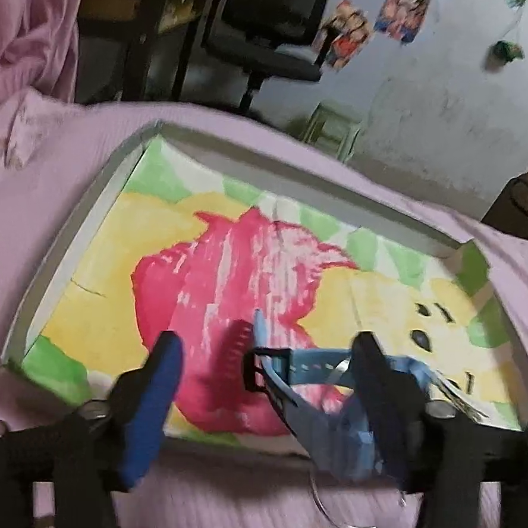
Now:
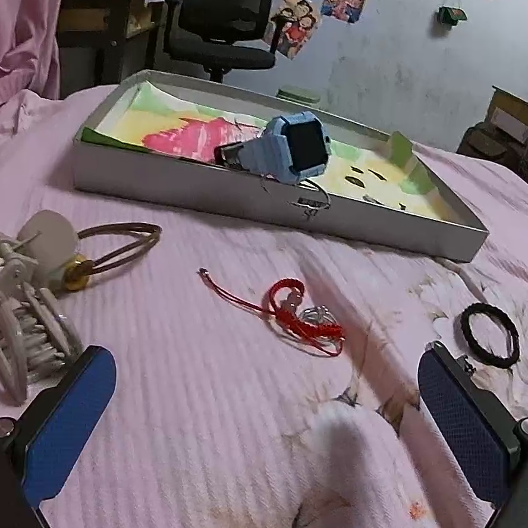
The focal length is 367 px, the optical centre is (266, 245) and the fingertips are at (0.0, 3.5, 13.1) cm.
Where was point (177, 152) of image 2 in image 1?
[182, 310]
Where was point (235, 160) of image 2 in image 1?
[278, 405]
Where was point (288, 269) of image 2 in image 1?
out of view
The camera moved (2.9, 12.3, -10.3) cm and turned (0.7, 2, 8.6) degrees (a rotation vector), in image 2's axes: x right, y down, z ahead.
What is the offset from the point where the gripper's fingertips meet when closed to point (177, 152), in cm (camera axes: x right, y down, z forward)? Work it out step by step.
Same point in image 1: (182, 310)
Lens distortion: small
Without the rotation = (182, 310) rotated by (-0.7, -2, -8.6) degrees = (179, 328)
Shift in y = 328 - 152 = 176 px
Pixels from centre = 328 - 245 = 83 px
Depth = (focal length × move down - pixels from centre × move ahead) / shift = (367 × 12.3 - 83 × (-10.3)) / 176 = (4514.1 - (-854.9)) / 176 = 5369 / 176 = 30.5 cm
Right of the camera ≈ -7.7 cm
Down from the camera ≈ -8.1 cm
From the fingertips = (right, down, depth) - fingertips = (-7.7, -8.1, 30.5) - (0.0, 3.5, 13.1) = (-7.7, -11.6, 17.4) cm
Would the fingertips close on that exact spot? no
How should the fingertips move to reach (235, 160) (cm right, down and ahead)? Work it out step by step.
Same point in image 1: (278, 405)
Lens distortion: large, but it has little effect on this depth
Without the rotation = (278, 405) rotated by (-0.7, -2, -8.6) degrees = (289, 407)
Shift in y = 407 - 160 = 247 px
Pixels from centre = 407 - 245 = 162 px
Depth = (focal length × move down - pixels from centre × move ahead) / shift = (367 × 12.3 - 162 × (-10.3)) / 247 = (4514.1 - (-1668.6)) / 247 = 6182.7 / 247 = 25.0 cm
Right of the camera = (x - centre x) × depth / focal length = (235 - 266) × 25.0 / 367 = -2.1 cm
Down from the camera = (y - centre y) × depth / focal length = (160 - 245) × 25.0 / 367 = -5.8 cm
From the fingertips = (right, down, depth) - fingertips = (-2.1, -5.8, 25.0) - (0.0, 3.5, 13.1) = (-2.1, -9.3, 11.9) cm
Would the fingertips close on that exact spot? no
